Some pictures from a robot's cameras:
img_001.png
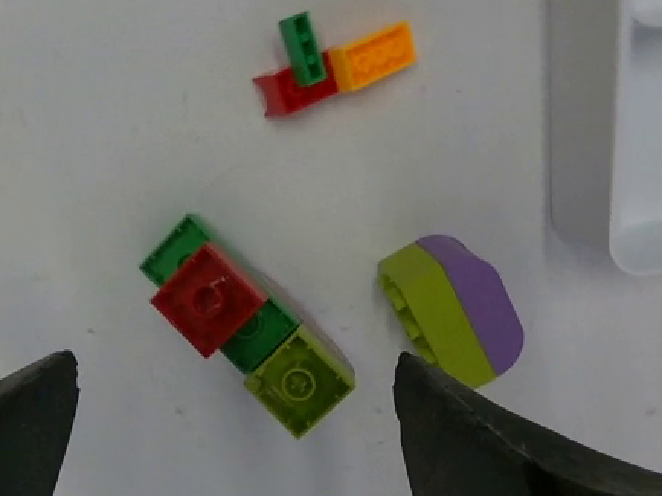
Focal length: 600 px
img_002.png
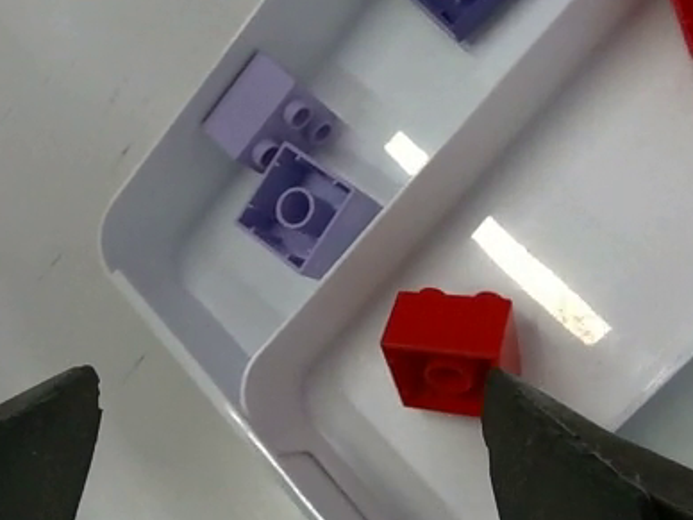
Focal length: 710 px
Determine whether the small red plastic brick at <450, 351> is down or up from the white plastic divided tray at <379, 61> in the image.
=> down
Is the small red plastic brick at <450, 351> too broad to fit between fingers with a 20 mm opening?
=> yes
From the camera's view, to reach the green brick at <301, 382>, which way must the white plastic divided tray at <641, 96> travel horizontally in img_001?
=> left
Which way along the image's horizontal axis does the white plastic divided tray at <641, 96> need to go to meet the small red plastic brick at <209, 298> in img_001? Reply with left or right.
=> left
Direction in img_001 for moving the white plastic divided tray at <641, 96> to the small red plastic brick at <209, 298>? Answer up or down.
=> down
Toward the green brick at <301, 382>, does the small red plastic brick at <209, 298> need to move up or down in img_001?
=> down
